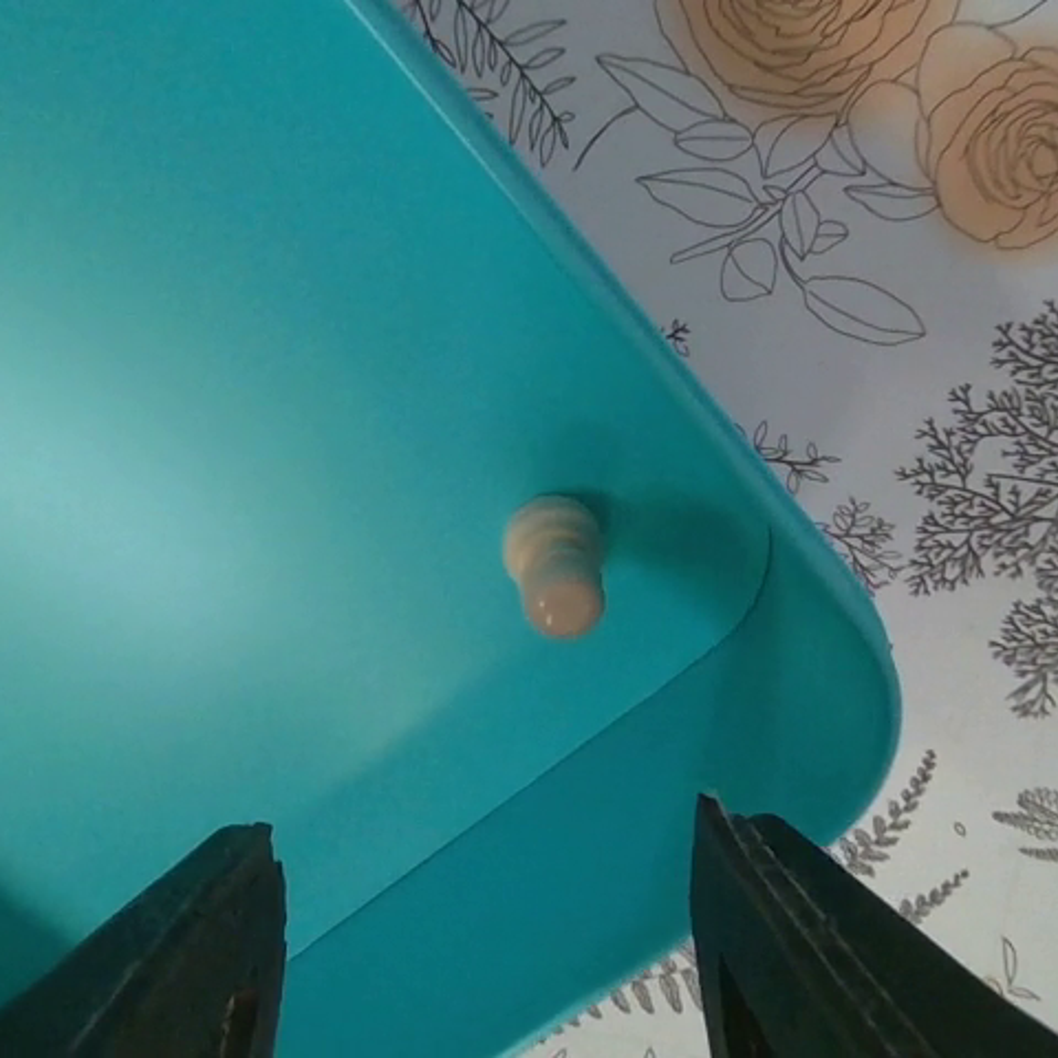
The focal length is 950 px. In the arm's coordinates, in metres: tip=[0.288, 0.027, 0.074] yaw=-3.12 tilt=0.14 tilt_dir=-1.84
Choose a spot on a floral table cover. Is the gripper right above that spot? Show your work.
Floral table cover: pixel (1008, 232)
Spot straight below the gripper: (496, 620)
Gap right in the picture ≈ 0.077 m
Gap up in the picture ≈ 0.060 m
Picture right, in the arm's axes = (cos(yaw), sin(yaw)) = (cos(-3.12), sin(-3.12)) = (-1.000, -0.022)
Picture up, in the arm's axes = (-sin(yaw), cos(yaw)) = (0.022, -1.000)
Move = gap right · picture right + gap up · picture up = 0.077 · (-1.000, -0.022) + 0.060 · (0.022, -1.000) = (-0.076, -0.062) m
New position = tip + move = (0.288, 0.027) + (-0.076, -0.062) = (0.212, -0.035) m
Length of the move = √((-0.076)² + (-0.062)²) = 0.098 m
Lined up (within 0.02 m)? 0.098 ≥ 0.02, so no
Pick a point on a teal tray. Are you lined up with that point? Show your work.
Teal tray: pixel (98, 336)
Spot straight below the gripper: (496, 620)
Gap right in the picture ≈ -0.060 m
Gap up in the picture ≈ 0.048 m
Picture right, in the arm's axes = (cos(yaw), sin(yaw)) = (cos(-3.12), sin(-3.12)) = (-1.000, -0.022)
Picture up, in the arm's axes = (-sin(yaw), cos(yaw)) = (0.022, -1.000)
Move = gap right · picture right + gap up · picture up = -0.060 · (-1.000, -0.022) + 0.048 · (0.022, -1.000) = (0.061, -0.047) m
New position = tip + move = (0.288, 0.027) + (0.061, -0.047) = (0.349, -0.020) m
Length of the move = √(0.061² + (-0.047)²) = 0.077 m
Lined up (within 0.02 m)? 0.077 ≥ 0.02, so no
